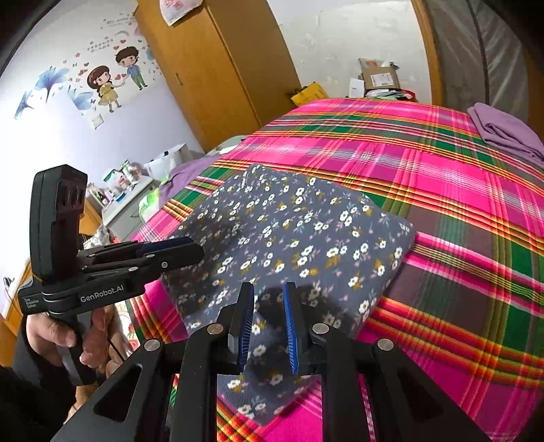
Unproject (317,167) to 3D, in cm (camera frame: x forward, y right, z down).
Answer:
(29.4, 6.9, -9.8)

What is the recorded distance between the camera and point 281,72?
3.672 ft

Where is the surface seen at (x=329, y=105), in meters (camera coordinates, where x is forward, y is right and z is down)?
(0.501, 0.166, -0.364)

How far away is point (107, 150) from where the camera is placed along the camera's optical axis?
1.120 m

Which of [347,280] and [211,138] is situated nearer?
[347,280]

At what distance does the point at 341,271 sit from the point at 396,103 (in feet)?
1.802

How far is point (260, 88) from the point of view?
3.443 ft

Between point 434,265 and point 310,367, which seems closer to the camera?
point 310,367

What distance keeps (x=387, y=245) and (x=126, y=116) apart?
1.815 metres

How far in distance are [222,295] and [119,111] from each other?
1.762 m

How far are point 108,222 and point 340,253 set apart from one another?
1.270m

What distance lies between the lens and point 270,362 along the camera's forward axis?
10.4cm

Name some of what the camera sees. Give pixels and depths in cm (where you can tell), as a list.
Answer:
- wardrobe [221, 68]: 88.7 cm
- grey floral garment [299, 231]: 16.9 cm
- pink plaid bed cover [442, 170]: 20.4 cm
- folded purple cloth [503, 132]
- cluttered side table [130, 194]: 105.1 cm

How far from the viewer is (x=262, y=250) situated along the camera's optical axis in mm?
175

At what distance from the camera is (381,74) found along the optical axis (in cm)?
80.0

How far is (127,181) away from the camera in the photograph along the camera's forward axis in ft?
3.771

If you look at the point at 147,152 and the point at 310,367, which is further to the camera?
the point at 147,152

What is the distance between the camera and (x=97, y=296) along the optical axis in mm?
96
